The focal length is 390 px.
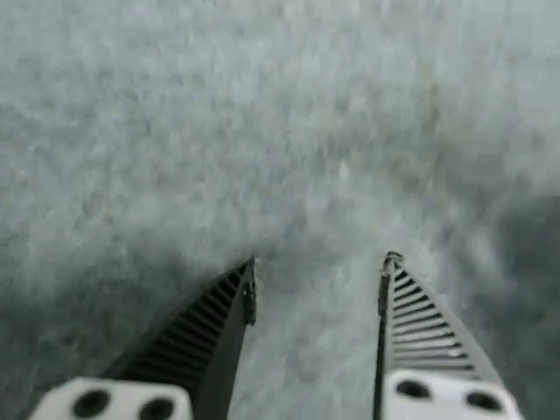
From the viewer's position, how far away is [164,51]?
0.693 feet

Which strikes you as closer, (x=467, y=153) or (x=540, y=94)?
(x=467, y=153)

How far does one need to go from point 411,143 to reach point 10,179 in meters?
0.189

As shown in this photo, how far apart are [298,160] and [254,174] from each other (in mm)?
24

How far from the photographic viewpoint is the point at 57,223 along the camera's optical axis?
0.541ft

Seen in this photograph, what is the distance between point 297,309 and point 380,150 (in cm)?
9.2

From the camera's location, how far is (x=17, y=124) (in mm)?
182

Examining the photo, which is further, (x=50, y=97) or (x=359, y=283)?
(x=50, y=97)

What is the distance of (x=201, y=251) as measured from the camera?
16.7 cm

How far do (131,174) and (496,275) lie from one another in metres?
0.172

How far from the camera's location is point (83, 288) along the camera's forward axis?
156mm

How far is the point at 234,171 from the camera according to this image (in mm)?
186

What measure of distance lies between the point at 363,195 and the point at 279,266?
0.055 m

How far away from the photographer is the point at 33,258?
0.519ft

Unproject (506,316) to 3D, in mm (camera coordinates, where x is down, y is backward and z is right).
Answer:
(47, -172, 98)

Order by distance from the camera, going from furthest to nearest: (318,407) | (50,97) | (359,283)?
(50,97)
(359,283)
(318,407)

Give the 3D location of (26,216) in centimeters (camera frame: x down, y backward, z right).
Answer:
(0.3, -16.5, -10.5)

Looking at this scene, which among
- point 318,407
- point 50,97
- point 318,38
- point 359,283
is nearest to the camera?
point 318,407

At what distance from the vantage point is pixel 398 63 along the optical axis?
23.0 cm

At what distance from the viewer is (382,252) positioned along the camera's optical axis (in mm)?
178

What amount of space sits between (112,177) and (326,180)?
98 millimetres

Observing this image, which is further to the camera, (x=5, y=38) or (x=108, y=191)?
(x=5, y=38)

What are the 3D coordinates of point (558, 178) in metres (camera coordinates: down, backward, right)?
(-0.016, -0.209, 0.147)
